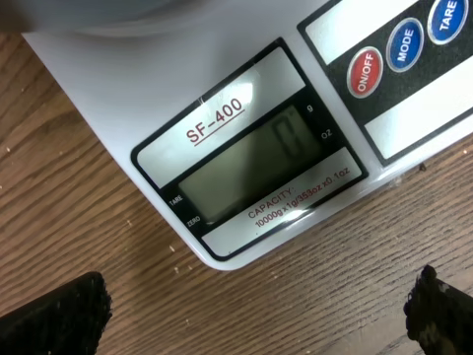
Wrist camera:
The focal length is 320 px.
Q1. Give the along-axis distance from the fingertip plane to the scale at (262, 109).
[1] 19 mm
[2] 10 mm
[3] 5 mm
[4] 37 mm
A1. [4] 37 mm

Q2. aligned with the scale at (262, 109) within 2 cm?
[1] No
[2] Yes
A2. [1] No

